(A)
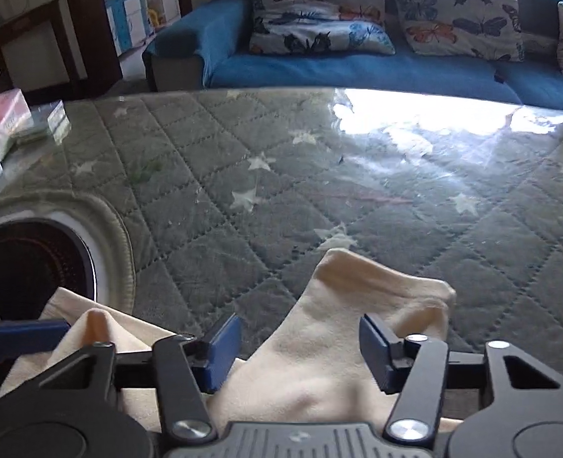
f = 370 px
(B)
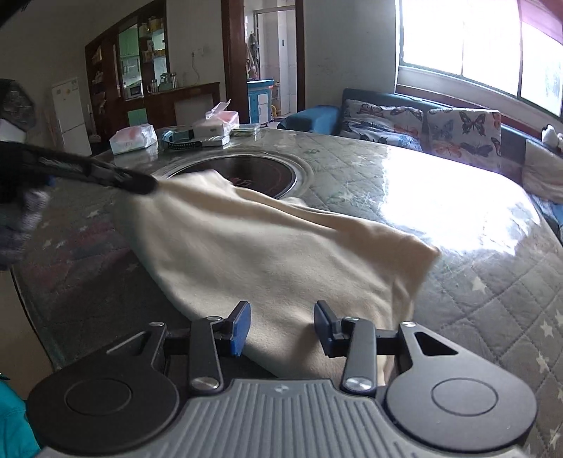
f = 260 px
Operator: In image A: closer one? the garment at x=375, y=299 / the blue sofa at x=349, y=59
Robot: the garment
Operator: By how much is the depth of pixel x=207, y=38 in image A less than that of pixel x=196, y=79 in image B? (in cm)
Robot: 117.6 cm
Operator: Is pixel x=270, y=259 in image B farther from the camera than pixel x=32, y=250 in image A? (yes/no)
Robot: no
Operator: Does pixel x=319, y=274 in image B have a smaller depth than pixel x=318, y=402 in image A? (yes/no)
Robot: no
